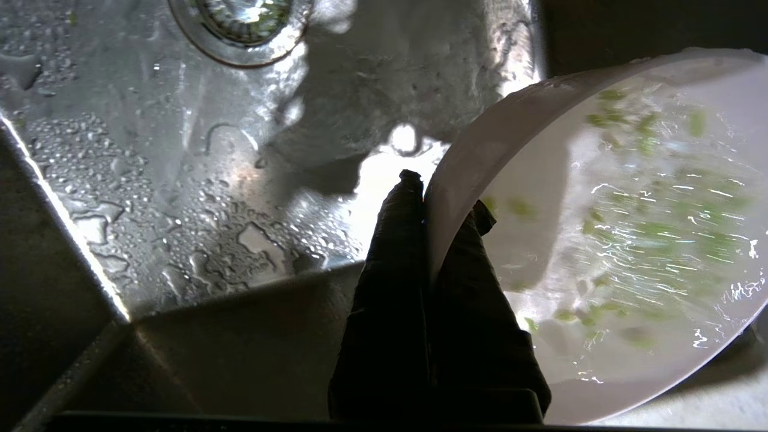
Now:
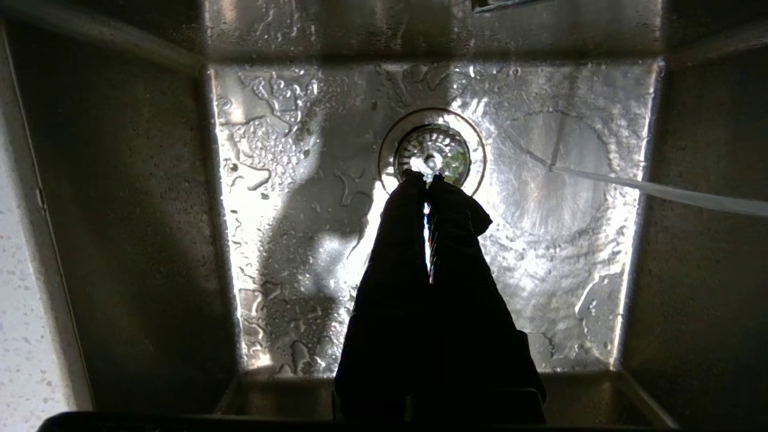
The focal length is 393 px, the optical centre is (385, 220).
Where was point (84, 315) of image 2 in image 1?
out of view
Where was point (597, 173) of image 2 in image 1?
out of view
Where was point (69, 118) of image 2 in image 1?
out of view
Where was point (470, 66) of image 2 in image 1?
out of view
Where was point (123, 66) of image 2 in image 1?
out of view
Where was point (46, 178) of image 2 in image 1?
out of view
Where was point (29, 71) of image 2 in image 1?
out of view
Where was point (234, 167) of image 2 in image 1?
out of view
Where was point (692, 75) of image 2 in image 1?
out of view
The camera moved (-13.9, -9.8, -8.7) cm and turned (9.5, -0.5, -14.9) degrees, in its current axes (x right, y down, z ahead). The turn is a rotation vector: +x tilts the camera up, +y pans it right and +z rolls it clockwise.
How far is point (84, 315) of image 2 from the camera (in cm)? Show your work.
Same point in image 1: out of view, so can't triangulate
Depth ~ 26.7 cm
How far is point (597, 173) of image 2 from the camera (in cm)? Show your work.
Same point in image 1: out of view, so can't triangulate
Depth ~ 43.7 cm
